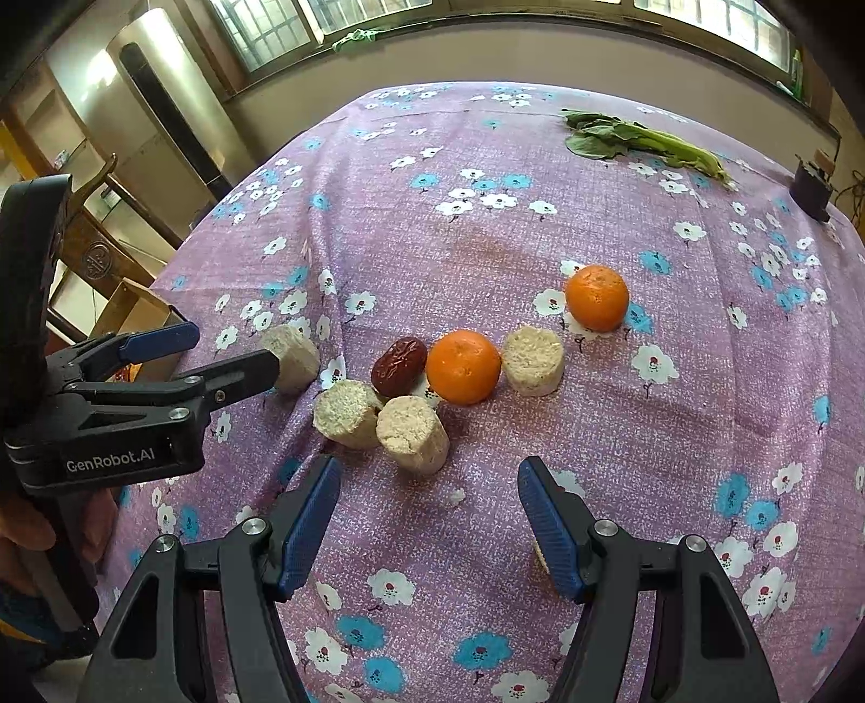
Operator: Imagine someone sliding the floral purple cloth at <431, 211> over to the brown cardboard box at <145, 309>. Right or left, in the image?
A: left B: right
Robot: A
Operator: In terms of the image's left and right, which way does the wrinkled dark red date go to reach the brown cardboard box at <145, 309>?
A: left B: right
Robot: A
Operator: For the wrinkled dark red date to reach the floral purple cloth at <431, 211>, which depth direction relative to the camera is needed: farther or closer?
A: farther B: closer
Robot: A
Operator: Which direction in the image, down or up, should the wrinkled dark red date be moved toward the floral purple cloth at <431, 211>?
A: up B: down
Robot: A
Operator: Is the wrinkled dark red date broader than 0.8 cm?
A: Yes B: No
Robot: A
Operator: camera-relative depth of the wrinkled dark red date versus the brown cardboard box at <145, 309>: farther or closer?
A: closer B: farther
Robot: A
